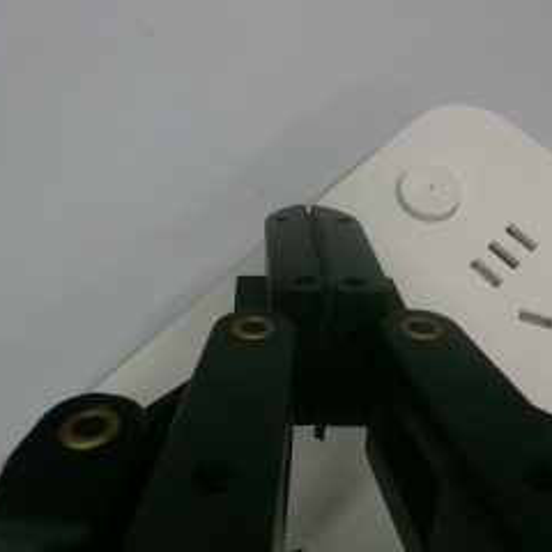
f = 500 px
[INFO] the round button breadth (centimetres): 1.5
